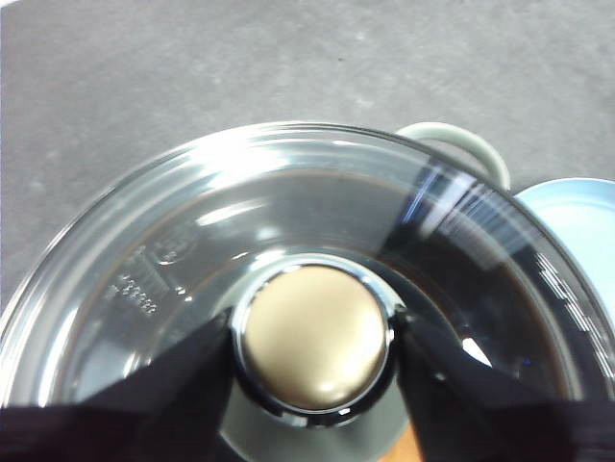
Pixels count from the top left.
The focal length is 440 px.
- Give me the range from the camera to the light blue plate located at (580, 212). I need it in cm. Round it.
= 35
